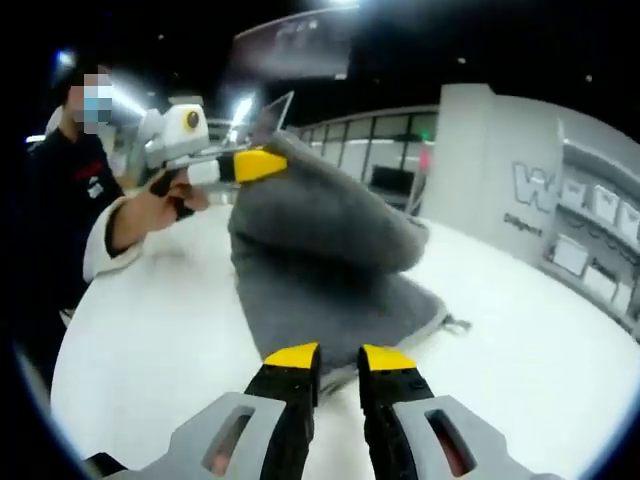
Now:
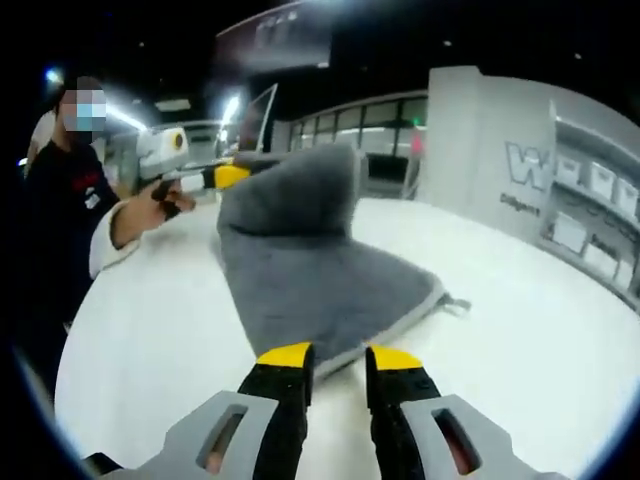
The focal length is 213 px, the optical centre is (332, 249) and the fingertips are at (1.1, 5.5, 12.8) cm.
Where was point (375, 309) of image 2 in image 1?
[381, 327]
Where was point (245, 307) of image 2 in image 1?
[254, 314]
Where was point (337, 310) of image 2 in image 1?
[344, 323]
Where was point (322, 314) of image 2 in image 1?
[330, 326]
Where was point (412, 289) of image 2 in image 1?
[417, 308]
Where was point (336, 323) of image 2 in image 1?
[343, 336]
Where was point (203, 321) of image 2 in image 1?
[211, 330]
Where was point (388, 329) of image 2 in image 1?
[392, 346]
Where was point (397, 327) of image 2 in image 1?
[401, 345]
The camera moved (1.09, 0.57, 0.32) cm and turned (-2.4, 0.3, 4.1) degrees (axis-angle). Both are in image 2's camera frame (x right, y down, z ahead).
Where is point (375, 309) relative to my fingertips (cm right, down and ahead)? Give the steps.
Match in image 1: (381, 327)
Lens distortion: too large to triangulate
Estimated depth ≈ 16.7 cm
Right of the camera ≈ 3.5 cm
Down from the camera ≈ 5.0 cm
From the fingertips = (right, down, depth) - fingertips = (3.5, 5.0, 16.7) - (1.1, 5.5, 12.8) = (2.4, -0.5, 3.9) cm
Would the fingertips close on that exact spot? no
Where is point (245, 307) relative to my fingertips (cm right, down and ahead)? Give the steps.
Match in image 1: (254, 314)
Lens distortion: too large to triangulate
Estimated depth ≈ 16.7 cm
Right of the camera ≈ -7.5 cm
Down from the camera ≈ 5.0 cm
From the fingertips = (right, down, depth) - fingertips = (-7.5, 5.0, 16.7) - (1.1, 5.5, 12.8) = (-8.6, -0.5, 3.9) cm
Would the fingertips close on that exact spot? no
